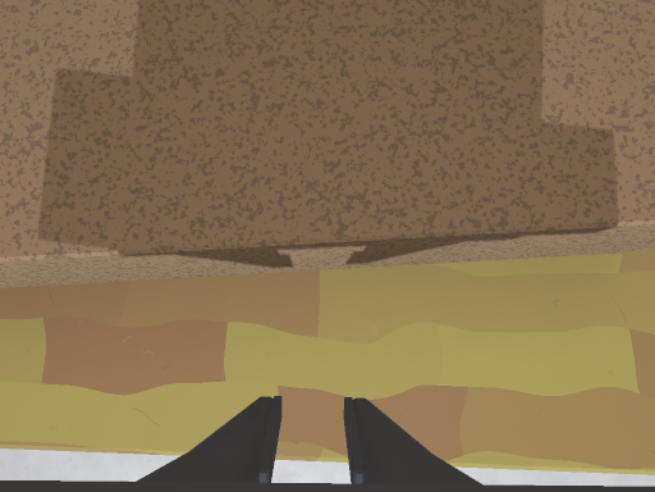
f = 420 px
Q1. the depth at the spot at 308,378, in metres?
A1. 0.145 m

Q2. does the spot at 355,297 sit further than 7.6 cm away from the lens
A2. Yep

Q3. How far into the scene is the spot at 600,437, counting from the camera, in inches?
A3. 5.5 in

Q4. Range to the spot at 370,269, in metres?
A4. 0.150 m

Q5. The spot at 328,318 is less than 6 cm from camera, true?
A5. Nope

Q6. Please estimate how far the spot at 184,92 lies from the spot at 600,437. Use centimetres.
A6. 16.5 cm

